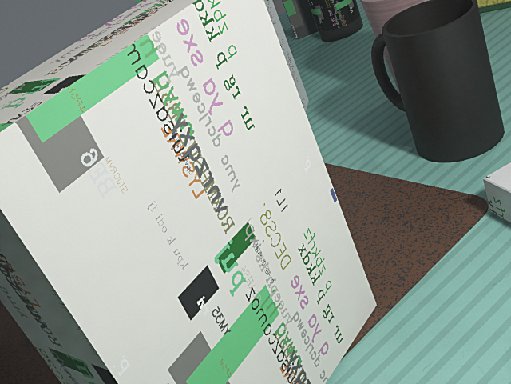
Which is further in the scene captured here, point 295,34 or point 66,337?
point 295,34

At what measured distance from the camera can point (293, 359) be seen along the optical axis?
12.99 inches

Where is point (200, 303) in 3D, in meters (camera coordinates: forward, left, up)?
(0.279, 0.024, -0.048)

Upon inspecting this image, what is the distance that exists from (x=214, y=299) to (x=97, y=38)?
12.4 cm

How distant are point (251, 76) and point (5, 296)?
14.1cm

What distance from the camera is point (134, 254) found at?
0.824 ft

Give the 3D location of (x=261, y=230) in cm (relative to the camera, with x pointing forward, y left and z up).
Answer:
(30.7, -0.3, -1.8)

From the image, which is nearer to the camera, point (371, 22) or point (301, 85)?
point (371, 22)

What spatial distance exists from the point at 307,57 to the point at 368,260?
1.441 feet

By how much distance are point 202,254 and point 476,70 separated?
0.277 meters

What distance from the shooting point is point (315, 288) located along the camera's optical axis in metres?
0.342

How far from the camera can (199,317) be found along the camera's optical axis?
27.9 centimetres

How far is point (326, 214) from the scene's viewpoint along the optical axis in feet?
1.134

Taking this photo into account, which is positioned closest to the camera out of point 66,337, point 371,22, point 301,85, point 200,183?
point 66,337

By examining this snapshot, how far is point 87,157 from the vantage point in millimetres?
233

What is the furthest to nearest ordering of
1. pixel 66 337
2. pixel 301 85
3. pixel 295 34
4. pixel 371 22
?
pixel 295 34
pixel 301 85
pixel 371 22
pixel 66 337

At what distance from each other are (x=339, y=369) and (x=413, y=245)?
107 mm

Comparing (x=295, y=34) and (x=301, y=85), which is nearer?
(x=301, y=85)

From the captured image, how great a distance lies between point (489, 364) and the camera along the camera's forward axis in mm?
326

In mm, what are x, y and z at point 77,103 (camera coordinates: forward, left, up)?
(229, 63, 31)

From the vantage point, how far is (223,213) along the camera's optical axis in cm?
28.7

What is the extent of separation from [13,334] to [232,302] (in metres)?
0.294

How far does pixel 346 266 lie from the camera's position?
0.363m
